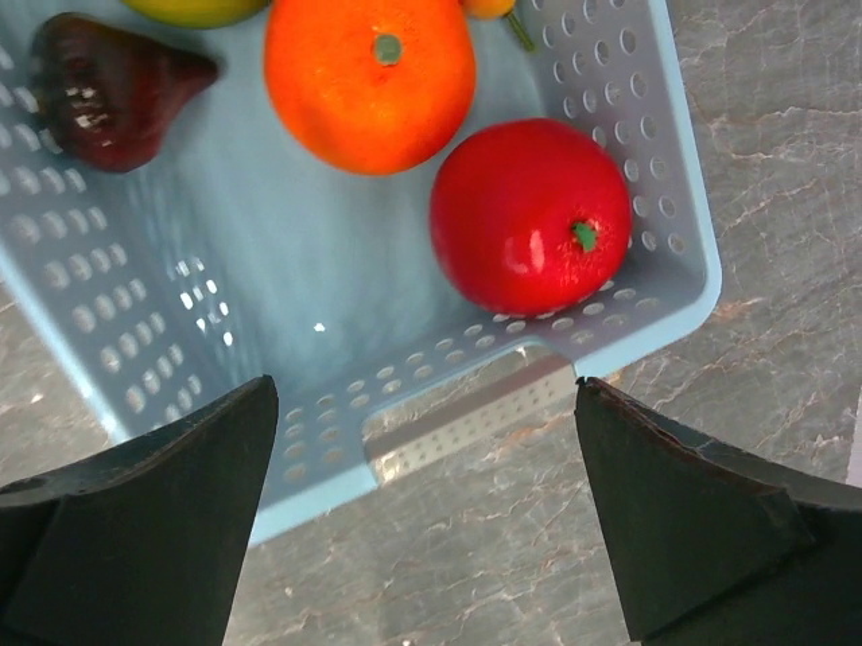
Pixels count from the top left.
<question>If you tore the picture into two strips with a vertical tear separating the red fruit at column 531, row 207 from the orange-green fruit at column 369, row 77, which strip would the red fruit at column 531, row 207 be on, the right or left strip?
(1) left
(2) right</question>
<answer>2</answer>
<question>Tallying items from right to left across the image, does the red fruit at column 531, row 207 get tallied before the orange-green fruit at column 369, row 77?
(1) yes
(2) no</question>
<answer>1</answer>
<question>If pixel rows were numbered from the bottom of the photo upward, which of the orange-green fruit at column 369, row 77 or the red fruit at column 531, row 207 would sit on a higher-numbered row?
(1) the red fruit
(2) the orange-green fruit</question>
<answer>2</answer>
